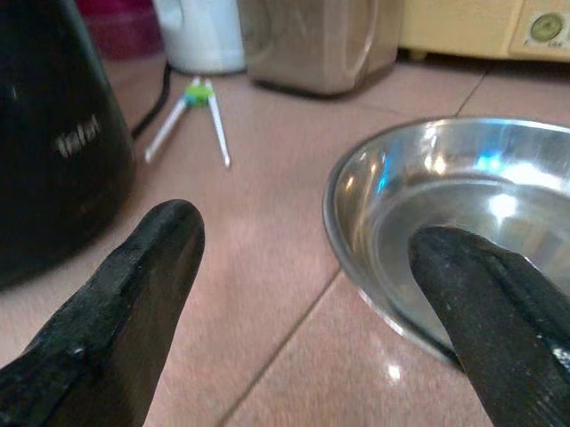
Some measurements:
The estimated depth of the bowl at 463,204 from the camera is 18.9 cm.
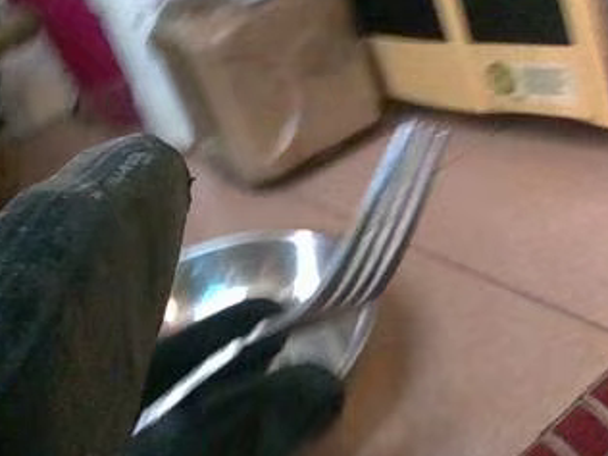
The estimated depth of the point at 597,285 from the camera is 30.0 cm.
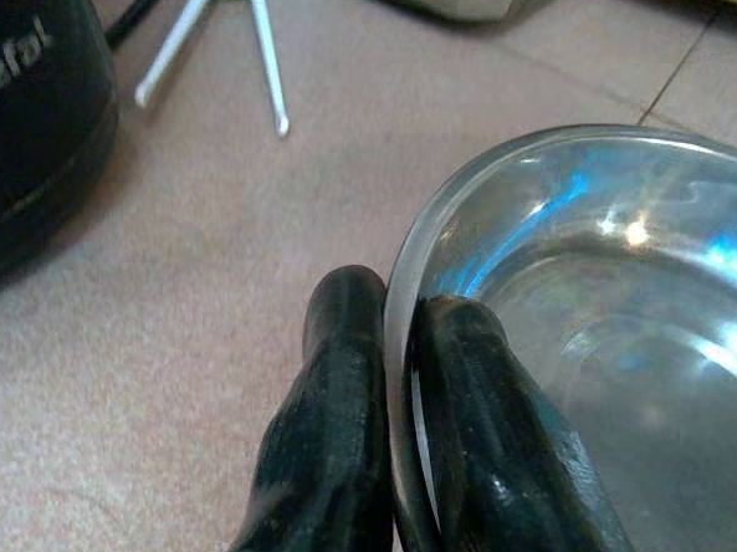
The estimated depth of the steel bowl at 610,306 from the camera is 14.4 cm.
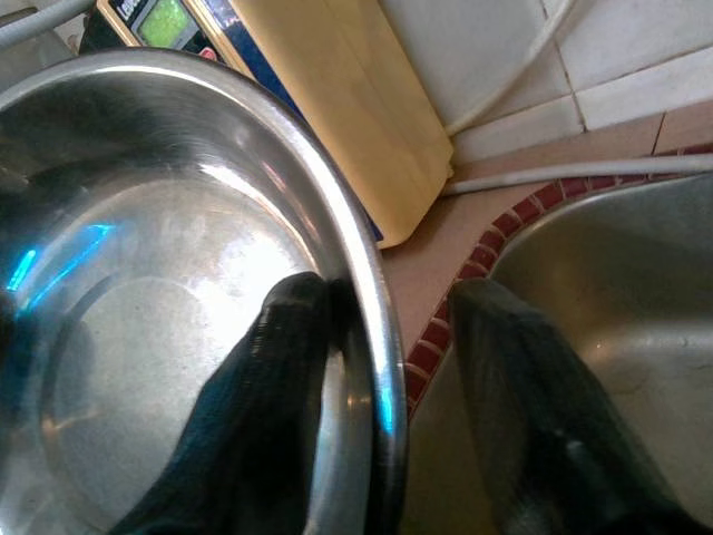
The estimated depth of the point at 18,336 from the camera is 14.6 cm.
